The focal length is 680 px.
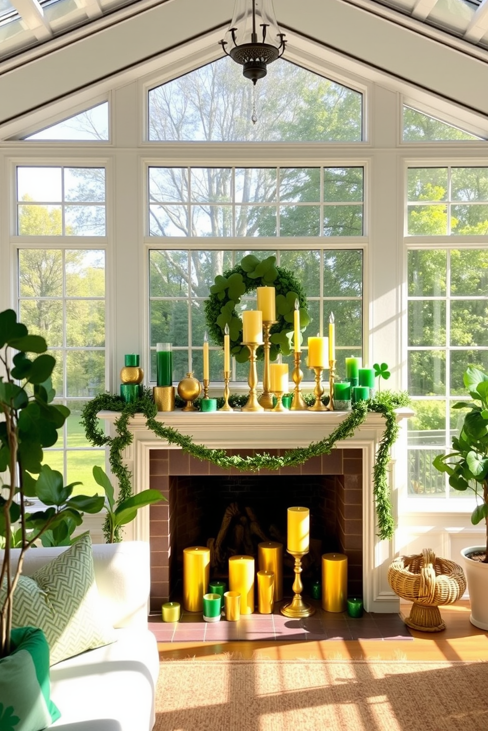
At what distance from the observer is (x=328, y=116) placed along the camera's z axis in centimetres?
453

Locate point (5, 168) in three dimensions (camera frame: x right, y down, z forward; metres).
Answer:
(-1.55, -1.28, 4.45)

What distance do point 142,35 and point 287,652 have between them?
3729 mm

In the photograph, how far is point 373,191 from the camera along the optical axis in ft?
14.7

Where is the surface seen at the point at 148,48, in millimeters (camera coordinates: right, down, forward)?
(-597, -1980, 4262)

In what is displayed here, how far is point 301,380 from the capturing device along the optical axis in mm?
4500

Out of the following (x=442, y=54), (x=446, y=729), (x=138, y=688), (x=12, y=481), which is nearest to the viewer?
(x=12, y=481)

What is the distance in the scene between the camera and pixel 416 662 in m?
3.51

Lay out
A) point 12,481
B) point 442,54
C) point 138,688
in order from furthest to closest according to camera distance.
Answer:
point 442,54 → point 138,688 → point 12,481

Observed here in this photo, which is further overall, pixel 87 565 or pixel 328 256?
pixel 328 256

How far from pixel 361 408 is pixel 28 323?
2269mm

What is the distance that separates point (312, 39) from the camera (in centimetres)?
434

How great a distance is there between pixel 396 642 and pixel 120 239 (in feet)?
9.70

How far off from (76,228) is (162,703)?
2.93 m

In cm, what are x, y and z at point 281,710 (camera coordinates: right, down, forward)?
(17, 154, 305)

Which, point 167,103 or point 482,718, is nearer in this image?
point 482,718

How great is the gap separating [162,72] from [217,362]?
193 cm

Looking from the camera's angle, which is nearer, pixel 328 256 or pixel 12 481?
pixel 12 481

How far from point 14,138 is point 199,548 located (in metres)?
2.92

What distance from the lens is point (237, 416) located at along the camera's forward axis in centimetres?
410

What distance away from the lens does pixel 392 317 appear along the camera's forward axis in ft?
14.8

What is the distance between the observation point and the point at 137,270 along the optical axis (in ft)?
14.6

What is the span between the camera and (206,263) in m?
4.57
